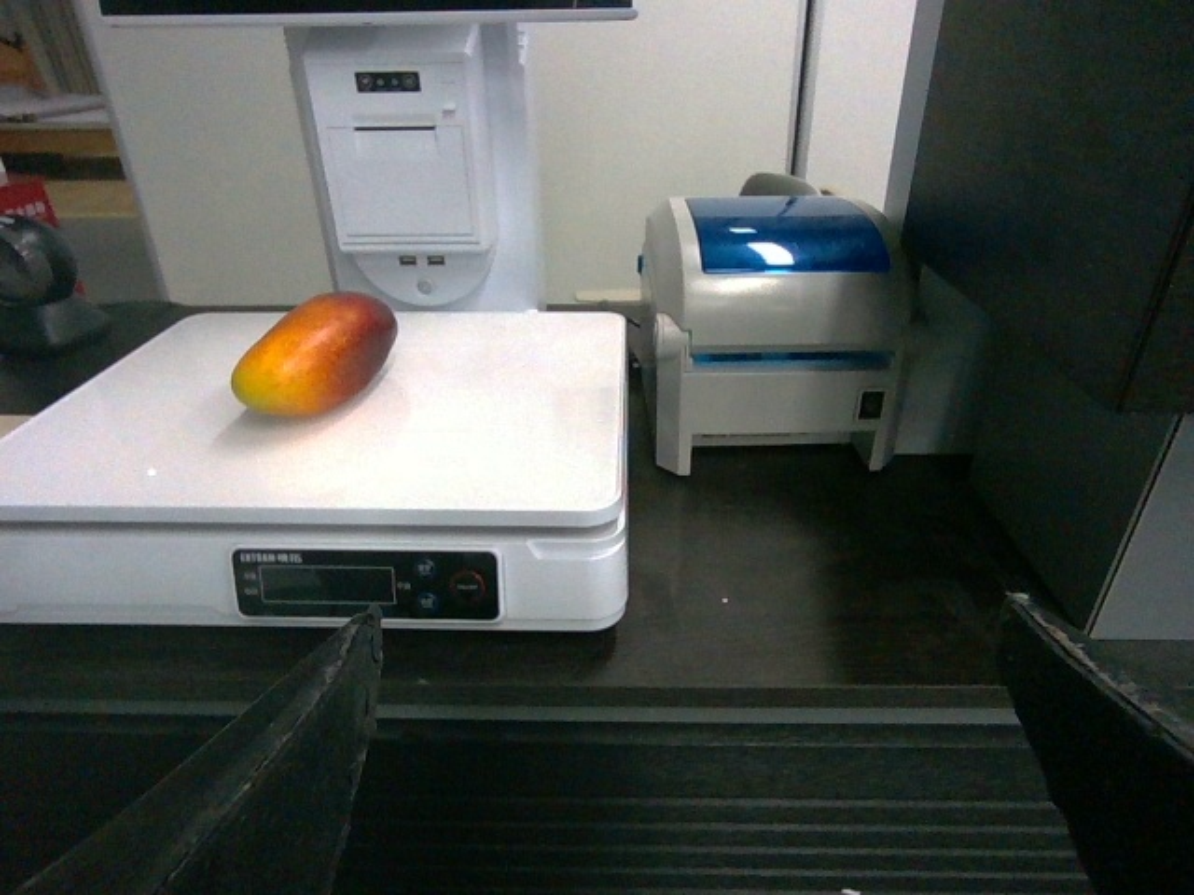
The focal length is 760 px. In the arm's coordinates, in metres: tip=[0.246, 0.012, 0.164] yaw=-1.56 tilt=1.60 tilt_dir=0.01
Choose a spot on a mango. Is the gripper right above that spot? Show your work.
Mango: pixel (316, 355)
Where the gripper would land: below the image
Error right in the image ≈ -0.177 m
Error up in the image ≈ 0.315 m
Image right, in the arm's axes = (cos(yaw), sin(yaw)) = (cos(-1.56), sin(-1.56)) = (0.011, -1.000)
Image up, in the arm's axes = (-sin(yaw), cos(yaw)) = (1.000, 0.011)
Move = error right × image right + error up × image up = -0.177 × (0.011, -1.000) + 0.315 × (1.000, 0.011) = (0.313, 0.180) m
Goal = tip + move = (0.246, 0.012) + (0.313, 0.180) = (0.559, 0.192) m
Distance to move = √(0.313² + 0.180²) = 0.361 m
Lined up (within 0.02 m)? 0.361 ≥ 0.02, so no
